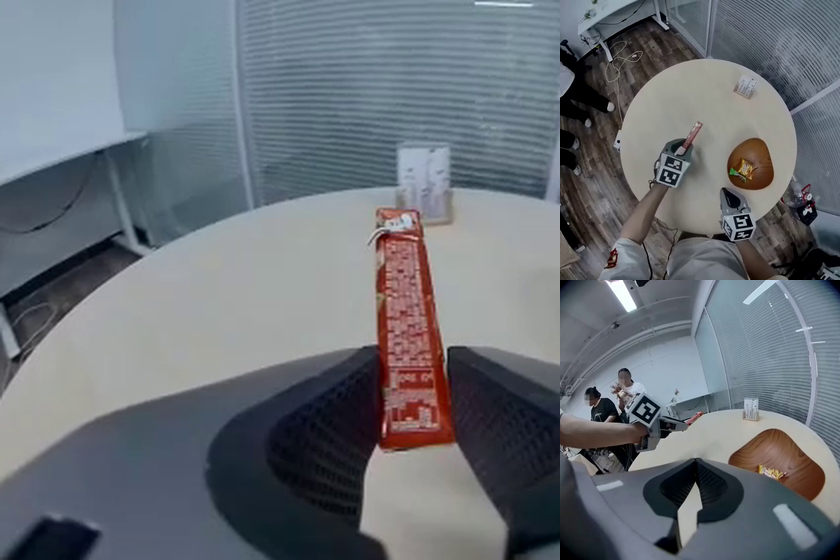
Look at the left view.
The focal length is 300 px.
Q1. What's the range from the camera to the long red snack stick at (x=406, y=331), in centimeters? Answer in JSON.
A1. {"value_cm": 11.0}

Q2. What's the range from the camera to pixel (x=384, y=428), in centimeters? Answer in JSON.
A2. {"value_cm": 10.0}

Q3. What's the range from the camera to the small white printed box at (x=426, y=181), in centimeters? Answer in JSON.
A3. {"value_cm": 44.1}

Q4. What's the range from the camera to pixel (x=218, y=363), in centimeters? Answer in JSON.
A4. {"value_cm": 32.0}

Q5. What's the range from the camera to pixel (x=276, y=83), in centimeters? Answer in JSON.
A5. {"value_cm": 91.2}

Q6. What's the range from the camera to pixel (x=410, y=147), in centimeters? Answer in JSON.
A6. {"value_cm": 42.8}

